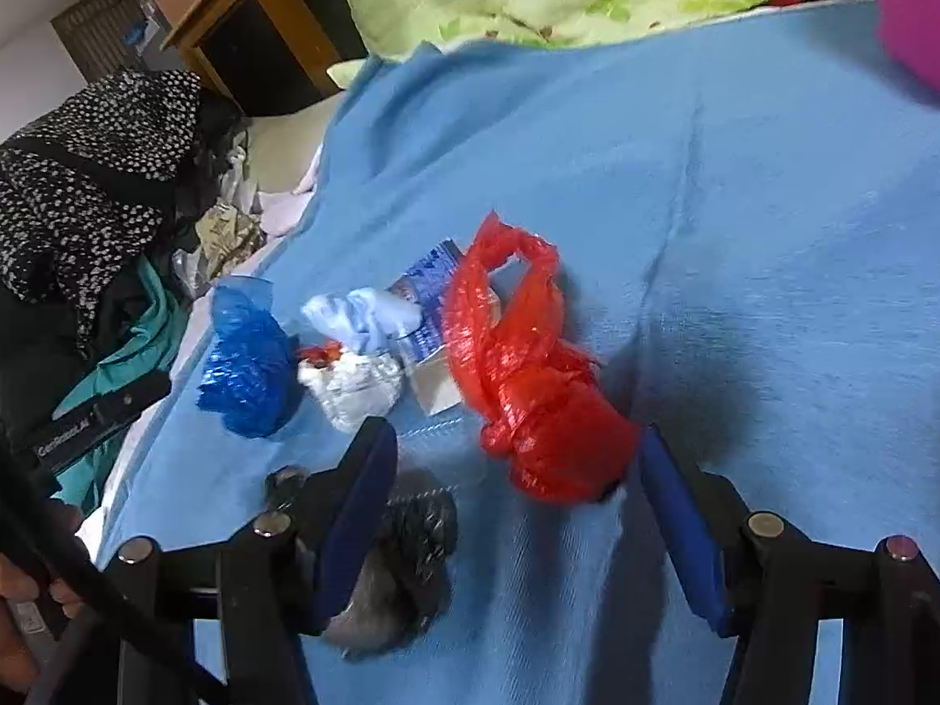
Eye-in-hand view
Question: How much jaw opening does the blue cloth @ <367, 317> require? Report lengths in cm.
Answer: 3.4 centimetres.

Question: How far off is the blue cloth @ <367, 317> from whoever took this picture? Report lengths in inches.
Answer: 9.6 inches.

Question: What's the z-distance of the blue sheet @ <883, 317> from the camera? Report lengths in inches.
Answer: 6.8 inches.

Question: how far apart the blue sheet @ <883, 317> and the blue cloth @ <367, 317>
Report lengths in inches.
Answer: 9.7 inches.

